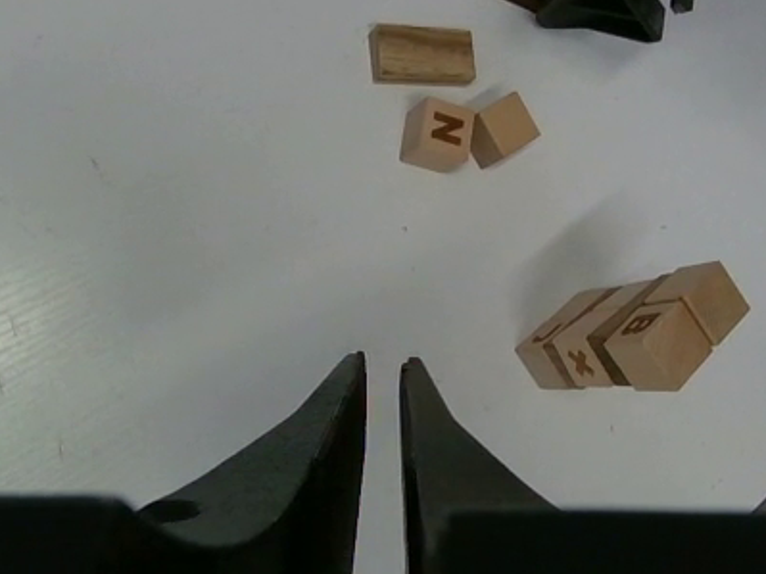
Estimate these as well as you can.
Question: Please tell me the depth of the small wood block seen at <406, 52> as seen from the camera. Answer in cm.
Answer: Approx. 42.1 cm

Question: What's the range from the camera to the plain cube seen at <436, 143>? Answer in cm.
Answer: Approx. 40.5 cm

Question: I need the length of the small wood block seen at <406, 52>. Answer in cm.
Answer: Approx. 6.1 cm

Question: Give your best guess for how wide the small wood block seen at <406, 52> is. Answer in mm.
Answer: Approx. 32 mm

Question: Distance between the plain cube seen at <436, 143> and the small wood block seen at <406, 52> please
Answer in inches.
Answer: Approx. 2.3 in

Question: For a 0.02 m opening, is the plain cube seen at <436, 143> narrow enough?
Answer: No

